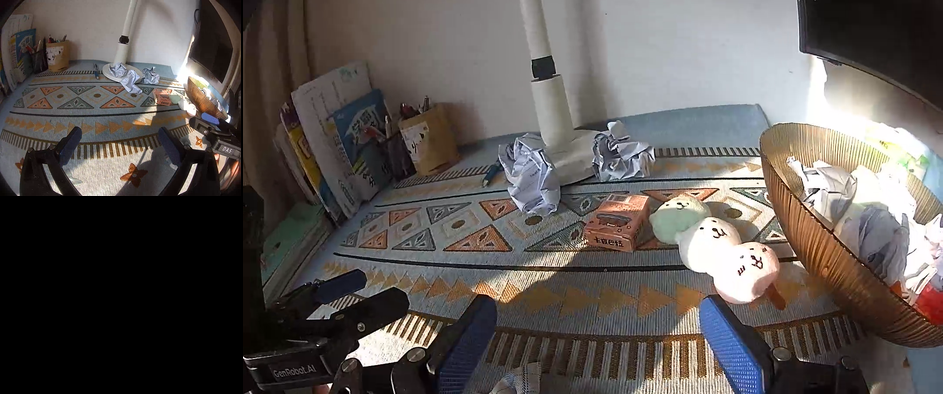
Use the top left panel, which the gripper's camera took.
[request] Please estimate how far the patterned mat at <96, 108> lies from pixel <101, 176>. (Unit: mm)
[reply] About 140 millimetres
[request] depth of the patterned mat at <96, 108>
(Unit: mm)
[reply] About 200 millimetres
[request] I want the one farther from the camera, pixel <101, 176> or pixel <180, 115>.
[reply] Pixel <180, 115>
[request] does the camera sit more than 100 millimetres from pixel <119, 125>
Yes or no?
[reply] Yes
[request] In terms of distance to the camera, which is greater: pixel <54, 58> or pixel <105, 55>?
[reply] Pixel <105, 55>
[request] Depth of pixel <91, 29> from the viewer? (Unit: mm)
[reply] About 285 millimetres
